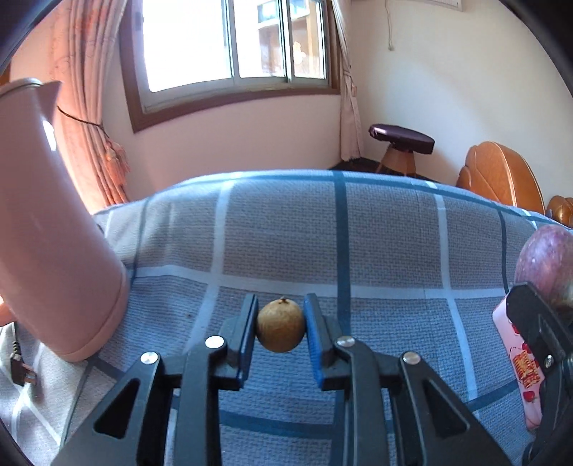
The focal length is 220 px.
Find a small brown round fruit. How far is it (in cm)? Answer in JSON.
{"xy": [281, 326], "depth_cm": 9.7}
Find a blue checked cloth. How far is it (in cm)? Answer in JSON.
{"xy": [412, 262], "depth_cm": 16.7}
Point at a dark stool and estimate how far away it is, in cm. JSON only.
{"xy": [404, 141], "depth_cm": 139.1}
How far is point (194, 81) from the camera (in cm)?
80.0
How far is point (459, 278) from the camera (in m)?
0.158
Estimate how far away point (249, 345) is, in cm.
8.6
